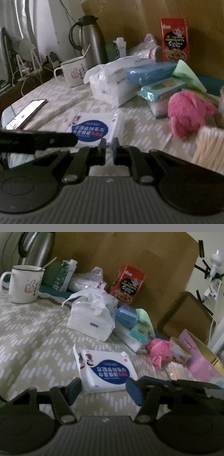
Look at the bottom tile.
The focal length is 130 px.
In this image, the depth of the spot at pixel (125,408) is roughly 0.148 m.
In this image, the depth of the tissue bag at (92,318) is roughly 0.220 m.
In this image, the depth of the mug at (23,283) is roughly 0.196 m.
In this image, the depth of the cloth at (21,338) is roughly 0.146 m.
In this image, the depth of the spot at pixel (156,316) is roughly 0.580 m.
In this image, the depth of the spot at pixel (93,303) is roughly 0.213 m.
